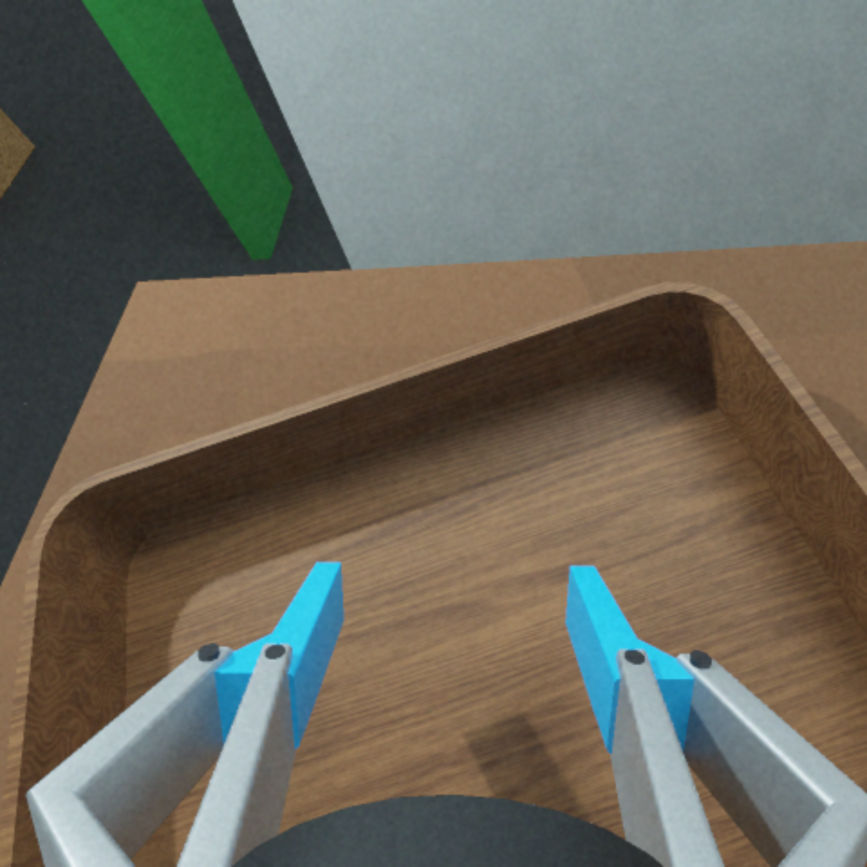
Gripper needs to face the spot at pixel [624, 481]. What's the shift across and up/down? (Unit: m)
right 0.072 m / up 0.014 m

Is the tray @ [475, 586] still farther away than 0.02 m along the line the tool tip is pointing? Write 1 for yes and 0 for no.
1

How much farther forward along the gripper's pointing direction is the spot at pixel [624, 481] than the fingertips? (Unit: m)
0.064 m

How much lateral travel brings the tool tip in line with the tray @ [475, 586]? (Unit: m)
right 0.008 m

